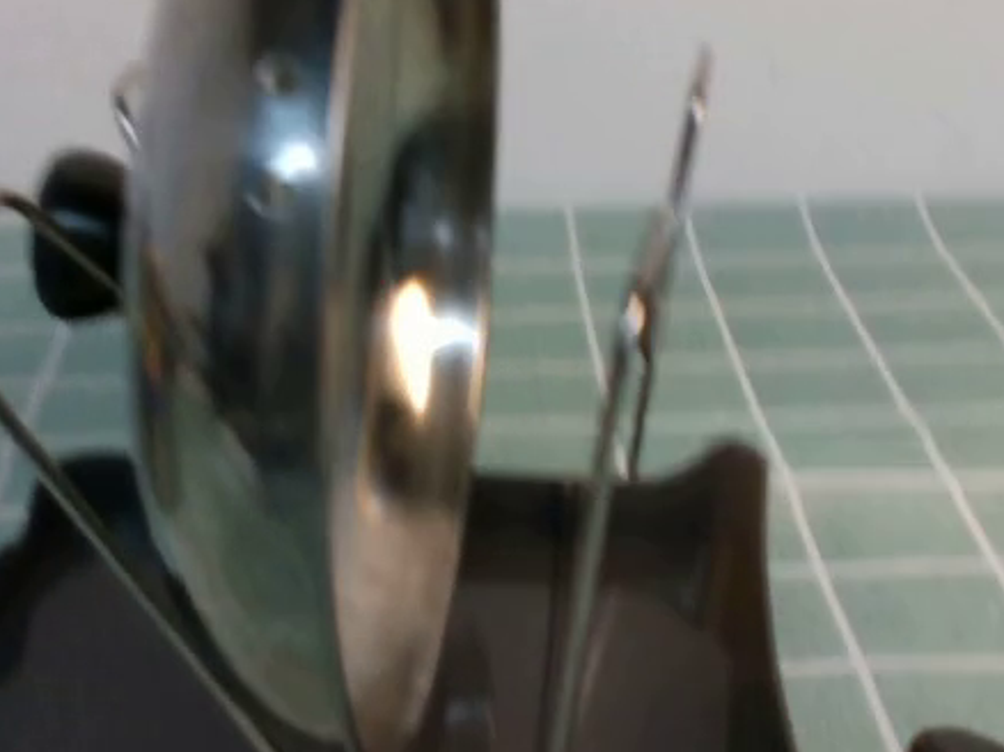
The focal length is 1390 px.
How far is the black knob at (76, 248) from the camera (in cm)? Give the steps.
Actual size ≈ 3.3 cm
Endpoints: (72, 320), (82, 151)
Apparent size = √((82 - 72)² + (320 - 151)²) = 169 px
Distance from the camera = focal length × actual size / apparent size = 1390 × 3.3 / 169 = 27.1 cm
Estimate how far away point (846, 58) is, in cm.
54.8
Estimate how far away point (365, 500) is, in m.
0.331
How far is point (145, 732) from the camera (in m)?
0.341
